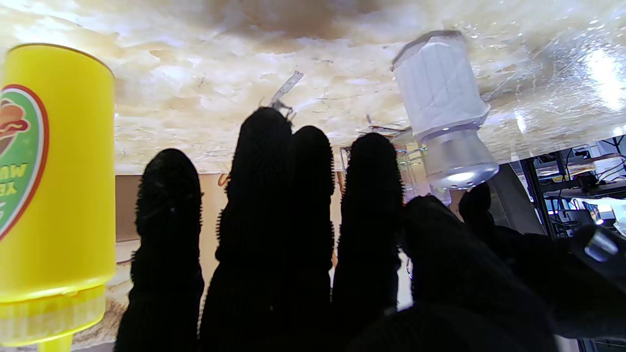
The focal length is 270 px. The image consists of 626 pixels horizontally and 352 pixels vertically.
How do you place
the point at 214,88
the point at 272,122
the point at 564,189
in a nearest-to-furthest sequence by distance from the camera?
the point at 272,122, the point at 214,88, the point at 564,189

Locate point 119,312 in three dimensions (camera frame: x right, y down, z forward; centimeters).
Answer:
(-19.6, 14.7, 28.3)

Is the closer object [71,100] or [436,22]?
[71,100]

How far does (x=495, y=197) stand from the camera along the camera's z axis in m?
0.873

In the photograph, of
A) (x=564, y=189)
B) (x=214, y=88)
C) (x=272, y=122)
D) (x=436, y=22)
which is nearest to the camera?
(x=272, y=122)

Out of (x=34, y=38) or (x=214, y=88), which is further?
(x=214, y=88)

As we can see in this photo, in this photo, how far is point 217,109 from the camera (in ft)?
0.723

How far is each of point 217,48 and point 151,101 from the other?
0.258 feet

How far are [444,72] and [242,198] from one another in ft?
0.464

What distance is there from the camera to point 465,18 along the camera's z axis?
0.153 meters

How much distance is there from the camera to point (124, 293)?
29.1cm

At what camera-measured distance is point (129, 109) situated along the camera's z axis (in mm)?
201

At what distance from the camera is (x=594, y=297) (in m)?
0.171

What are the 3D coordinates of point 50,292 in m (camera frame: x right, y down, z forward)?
(-0.103, 0.048, 0.107)

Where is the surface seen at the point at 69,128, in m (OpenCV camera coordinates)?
(-0.112, -0.022, 0.126)

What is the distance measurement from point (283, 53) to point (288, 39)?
0.038 ft

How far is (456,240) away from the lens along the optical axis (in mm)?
77

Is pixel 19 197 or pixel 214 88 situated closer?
pixel 19 197

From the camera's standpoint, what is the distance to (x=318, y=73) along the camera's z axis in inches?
7.40

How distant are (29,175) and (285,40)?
0.138 metres

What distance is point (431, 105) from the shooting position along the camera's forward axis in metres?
0.157

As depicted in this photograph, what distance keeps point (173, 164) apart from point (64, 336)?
0.098 meters
